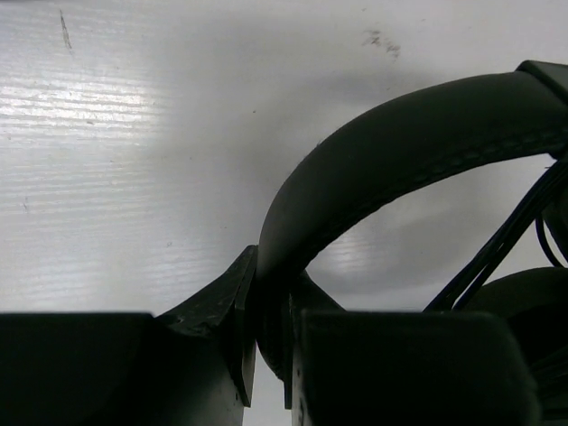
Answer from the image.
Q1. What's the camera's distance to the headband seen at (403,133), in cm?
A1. 8.3

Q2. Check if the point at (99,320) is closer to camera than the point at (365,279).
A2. Yes

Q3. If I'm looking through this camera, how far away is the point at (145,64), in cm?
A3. 18.7

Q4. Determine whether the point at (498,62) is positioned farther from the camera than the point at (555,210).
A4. Yes

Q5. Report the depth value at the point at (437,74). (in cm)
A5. 23.4

